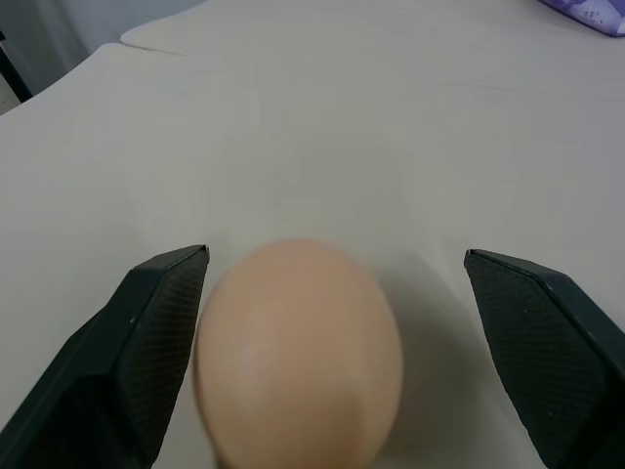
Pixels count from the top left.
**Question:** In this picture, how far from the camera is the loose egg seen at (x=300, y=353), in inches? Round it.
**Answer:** 3 inches

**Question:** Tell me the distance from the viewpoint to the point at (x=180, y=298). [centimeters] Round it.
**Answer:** 8 centimeters

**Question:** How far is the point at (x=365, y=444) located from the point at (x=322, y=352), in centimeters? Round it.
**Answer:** 2 centimeters

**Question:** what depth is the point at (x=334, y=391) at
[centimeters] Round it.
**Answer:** 7 centimeters

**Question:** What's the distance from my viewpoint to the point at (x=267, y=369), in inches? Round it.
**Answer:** 3 inches

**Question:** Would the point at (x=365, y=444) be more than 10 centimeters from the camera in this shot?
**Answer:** no

